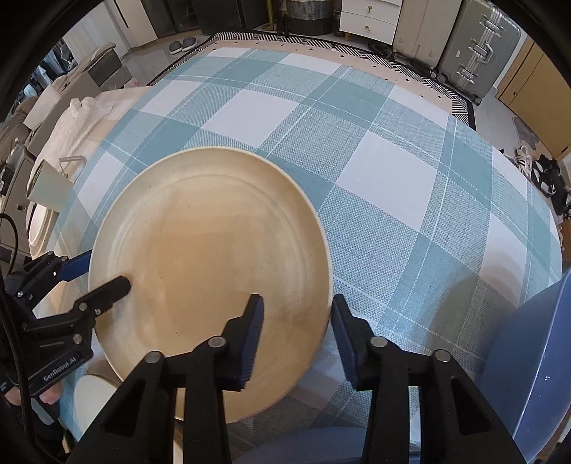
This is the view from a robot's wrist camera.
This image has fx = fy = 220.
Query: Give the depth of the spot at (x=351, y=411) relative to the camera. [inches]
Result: 4.5 inches.
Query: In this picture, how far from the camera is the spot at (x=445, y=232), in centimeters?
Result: 14.3 centimeters.
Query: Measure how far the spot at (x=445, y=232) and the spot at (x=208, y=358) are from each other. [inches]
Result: 6.9 inches.
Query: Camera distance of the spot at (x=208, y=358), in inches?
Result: 2.6 inches.
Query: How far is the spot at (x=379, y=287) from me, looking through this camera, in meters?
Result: 0.136 meters.
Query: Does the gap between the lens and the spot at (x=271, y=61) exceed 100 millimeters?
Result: Yes.
